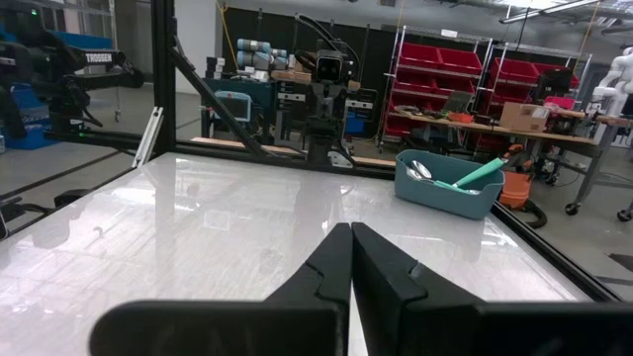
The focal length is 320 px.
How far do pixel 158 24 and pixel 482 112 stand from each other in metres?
3.854

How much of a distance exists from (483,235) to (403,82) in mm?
3327

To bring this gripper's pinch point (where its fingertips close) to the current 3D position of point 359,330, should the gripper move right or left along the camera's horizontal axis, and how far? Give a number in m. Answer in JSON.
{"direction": "right", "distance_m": 0.028}

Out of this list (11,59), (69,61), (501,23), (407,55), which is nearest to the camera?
(11,59)

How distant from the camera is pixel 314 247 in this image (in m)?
0.421

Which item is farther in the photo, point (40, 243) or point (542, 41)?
point (542, 41)

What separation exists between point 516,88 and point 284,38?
2.701 meters

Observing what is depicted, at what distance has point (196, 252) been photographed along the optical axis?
37.9 centimetres

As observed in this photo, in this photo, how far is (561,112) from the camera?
9.877ft

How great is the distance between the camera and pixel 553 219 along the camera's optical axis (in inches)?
112.40

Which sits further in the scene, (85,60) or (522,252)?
(85,60)

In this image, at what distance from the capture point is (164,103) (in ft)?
2.264

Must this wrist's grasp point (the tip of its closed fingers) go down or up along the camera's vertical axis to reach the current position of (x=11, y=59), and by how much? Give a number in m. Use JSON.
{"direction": "up", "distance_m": 0.176}

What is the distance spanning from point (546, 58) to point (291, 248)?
4927 mm

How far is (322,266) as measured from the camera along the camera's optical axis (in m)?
0.072

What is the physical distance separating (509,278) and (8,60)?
0.714 m

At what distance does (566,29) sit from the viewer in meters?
4.278

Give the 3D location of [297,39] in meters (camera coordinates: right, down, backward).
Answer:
(-0.229, -1.517, -3.463)

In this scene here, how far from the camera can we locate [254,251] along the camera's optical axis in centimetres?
39.7

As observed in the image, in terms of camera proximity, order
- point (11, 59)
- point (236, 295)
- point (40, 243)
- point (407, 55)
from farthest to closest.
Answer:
point (407, 55) → point (11, 59) → point (40, 243) → point (236, 295)

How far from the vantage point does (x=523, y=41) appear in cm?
430.9

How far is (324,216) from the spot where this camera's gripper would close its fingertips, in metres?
0.410

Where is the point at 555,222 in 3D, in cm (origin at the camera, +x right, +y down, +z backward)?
(206.7, 38.5, -276.2)

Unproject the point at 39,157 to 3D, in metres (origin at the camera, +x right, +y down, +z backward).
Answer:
(-2.477, -0.188, -2.807)

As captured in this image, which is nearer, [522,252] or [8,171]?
[522,252]

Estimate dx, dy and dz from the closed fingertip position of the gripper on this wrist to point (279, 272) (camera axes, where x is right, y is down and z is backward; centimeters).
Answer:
(-5.5, 8.7, -25.3)

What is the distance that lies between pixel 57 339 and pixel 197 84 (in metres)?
0.522
